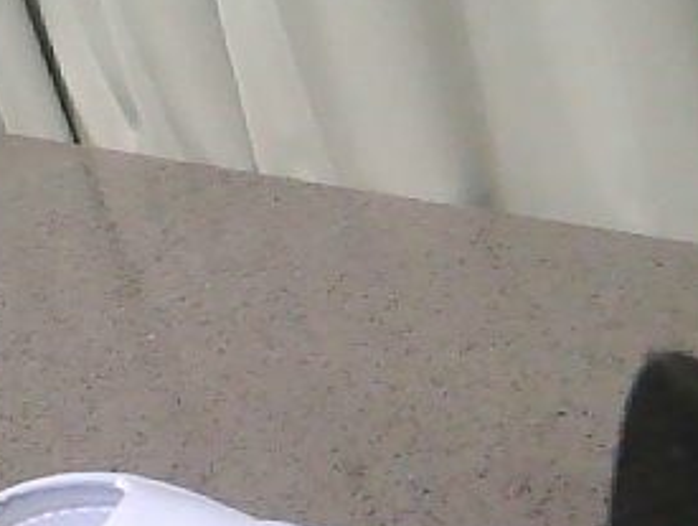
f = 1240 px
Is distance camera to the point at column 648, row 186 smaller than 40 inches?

yes

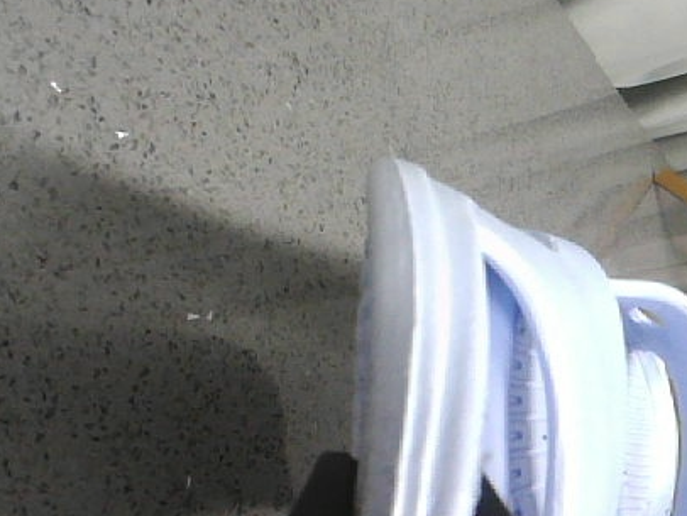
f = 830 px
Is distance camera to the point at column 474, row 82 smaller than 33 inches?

yes

